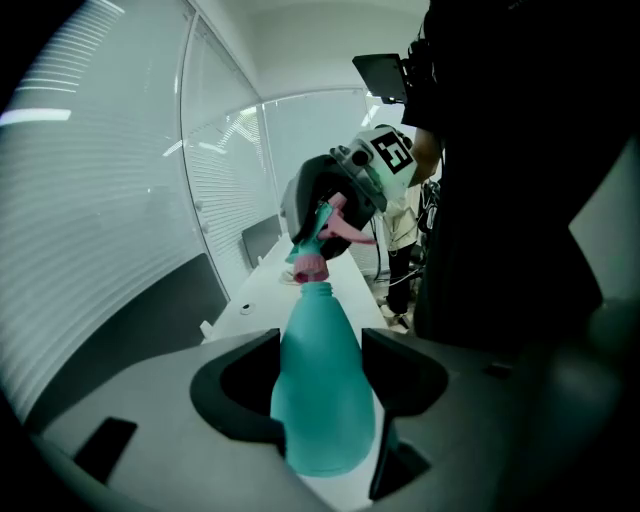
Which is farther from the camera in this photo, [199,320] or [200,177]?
[200,177]

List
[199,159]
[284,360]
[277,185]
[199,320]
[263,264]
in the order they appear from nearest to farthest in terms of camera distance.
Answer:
[284,360] → [199,320] → [199,159] → [263,264] → [277,185]

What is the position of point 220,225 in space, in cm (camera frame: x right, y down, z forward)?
(-46.3, -14.2, 62.0)

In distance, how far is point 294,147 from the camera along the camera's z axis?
53.77 inches

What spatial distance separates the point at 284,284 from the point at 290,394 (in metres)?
0.647

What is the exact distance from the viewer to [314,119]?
1.257 metres

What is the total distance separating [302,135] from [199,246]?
150.3cm

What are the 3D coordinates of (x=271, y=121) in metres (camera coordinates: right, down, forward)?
(-0.517, -1.430, 1.246)

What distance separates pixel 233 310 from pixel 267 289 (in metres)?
0.177

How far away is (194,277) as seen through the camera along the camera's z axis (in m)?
0.408

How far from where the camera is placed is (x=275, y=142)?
1336 millimetres

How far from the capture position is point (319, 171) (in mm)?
144

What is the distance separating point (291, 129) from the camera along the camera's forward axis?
4.241 ft

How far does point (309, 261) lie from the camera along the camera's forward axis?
0.399 feet

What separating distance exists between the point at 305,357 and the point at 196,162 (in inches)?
30.55

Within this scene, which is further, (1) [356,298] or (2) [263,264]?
(2) [263,264]

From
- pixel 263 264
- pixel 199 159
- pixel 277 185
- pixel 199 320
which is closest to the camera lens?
pixel 199 320

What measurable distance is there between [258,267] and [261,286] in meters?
0.251

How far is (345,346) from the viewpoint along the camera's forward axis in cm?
8.3

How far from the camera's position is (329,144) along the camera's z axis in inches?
53.62

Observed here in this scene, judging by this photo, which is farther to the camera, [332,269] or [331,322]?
[332,269]

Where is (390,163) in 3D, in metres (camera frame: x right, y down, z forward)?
(0.084, -0.110, 0.154)

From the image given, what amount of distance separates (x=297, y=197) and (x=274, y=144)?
5.648ft
